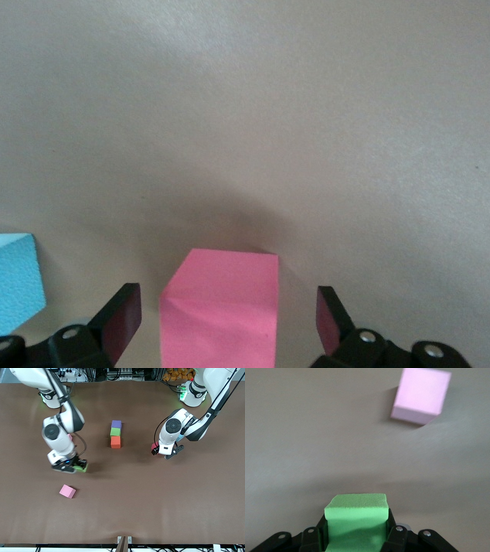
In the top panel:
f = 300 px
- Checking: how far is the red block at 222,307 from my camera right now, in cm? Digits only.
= 14.5
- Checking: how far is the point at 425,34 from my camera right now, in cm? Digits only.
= 16.5
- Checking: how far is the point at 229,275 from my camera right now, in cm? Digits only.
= 17.1
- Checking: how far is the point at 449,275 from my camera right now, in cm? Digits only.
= 19.0
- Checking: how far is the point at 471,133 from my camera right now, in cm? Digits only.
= 17.3
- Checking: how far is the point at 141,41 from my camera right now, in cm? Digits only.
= 18.2
